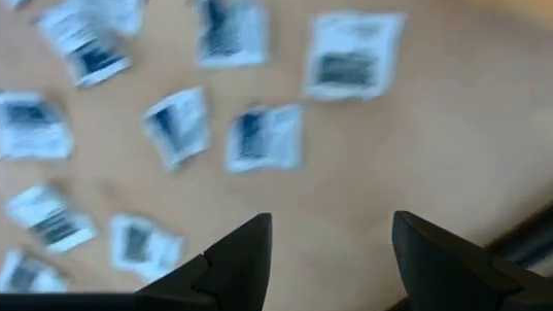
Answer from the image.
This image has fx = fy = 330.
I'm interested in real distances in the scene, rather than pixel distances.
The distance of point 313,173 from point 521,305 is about 18.5 centimetres.
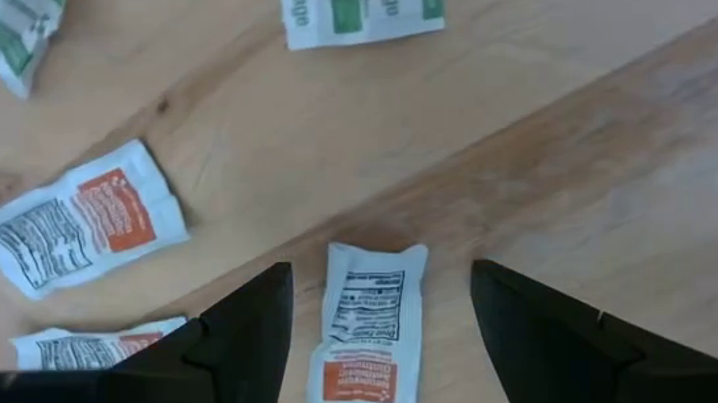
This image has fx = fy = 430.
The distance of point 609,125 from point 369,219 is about 5.6 centimetres.
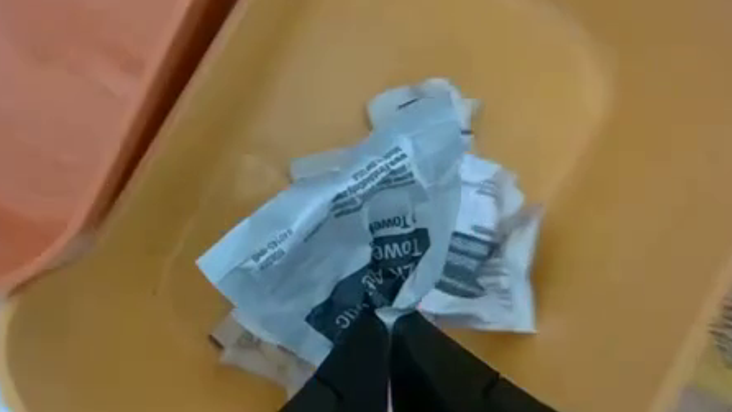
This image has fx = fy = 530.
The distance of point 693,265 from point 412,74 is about 10.6 centimetres.
